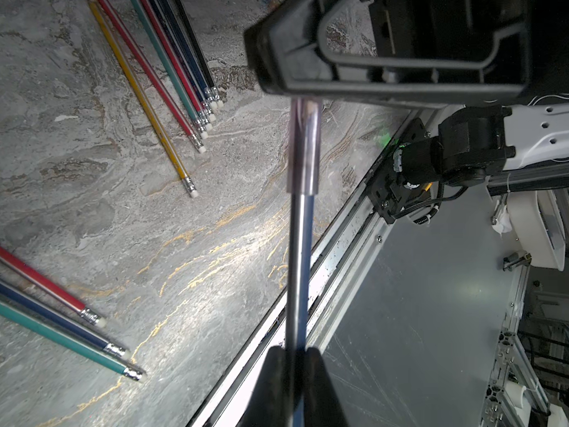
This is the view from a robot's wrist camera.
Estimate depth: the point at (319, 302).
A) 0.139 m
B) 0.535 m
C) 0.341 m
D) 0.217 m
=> C
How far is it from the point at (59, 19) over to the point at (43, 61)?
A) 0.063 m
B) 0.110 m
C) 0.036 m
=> C
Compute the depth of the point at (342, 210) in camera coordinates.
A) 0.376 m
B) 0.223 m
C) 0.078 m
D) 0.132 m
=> A
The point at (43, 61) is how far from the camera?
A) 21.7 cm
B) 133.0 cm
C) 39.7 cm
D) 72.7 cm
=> A
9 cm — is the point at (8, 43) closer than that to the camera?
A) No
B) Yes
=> A
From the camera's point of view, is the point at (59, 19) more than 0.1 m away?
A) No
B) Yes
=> B
